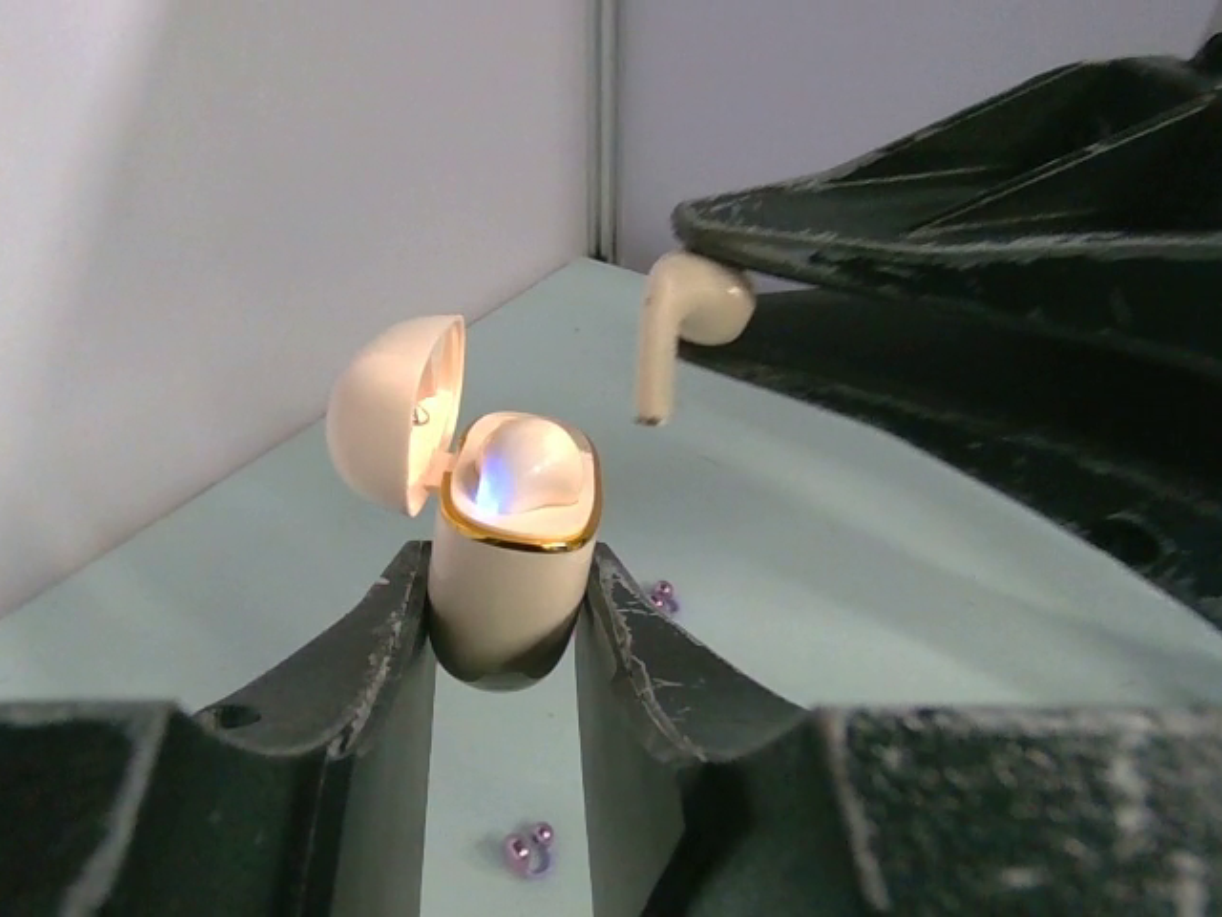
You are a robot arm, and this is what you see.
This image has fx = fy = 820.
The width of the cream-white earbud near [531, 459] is 0.6 in.
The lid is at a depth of 4.2 in.
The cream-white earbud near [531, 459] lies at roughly 4.4 in from the camera.
